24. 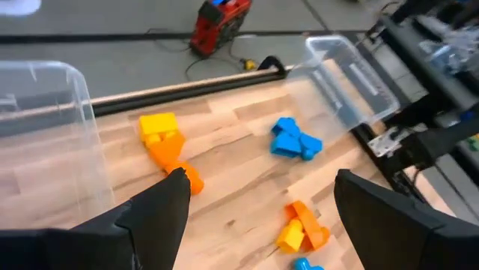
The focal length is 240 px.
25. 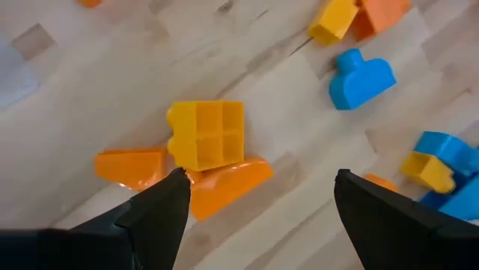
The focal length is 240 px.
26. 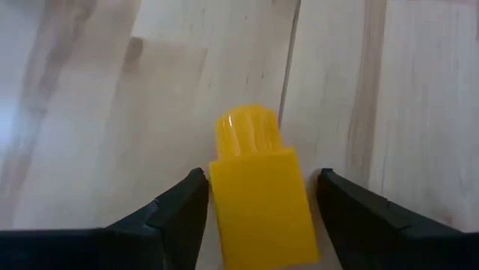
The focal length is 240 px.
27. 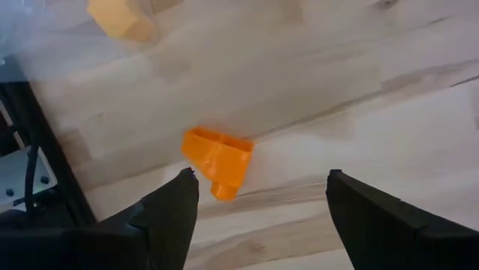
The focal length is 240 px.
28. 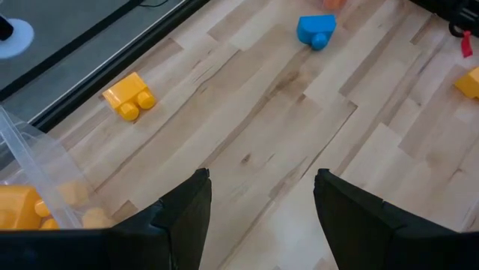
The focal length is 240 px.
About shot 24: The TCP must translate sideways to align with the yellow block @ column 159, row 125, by 16.2 cm to the left.
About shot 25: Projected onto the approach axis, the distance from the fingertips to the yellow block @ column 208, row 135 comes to 11.7 cm.
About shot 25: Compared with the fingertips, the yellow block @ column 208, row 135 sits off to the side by 4.2 cm to the left.
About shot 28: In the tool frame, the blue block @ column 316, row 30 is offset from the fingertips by 12.2 cm to the right, 8.8 cm up and 37.4 cm forward.
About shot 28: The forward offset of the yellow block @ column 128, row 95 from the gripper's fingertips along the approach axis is 28.8 cm.
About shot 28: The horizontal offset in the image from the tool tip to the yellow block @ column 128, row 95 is 19.1 cm to the left.
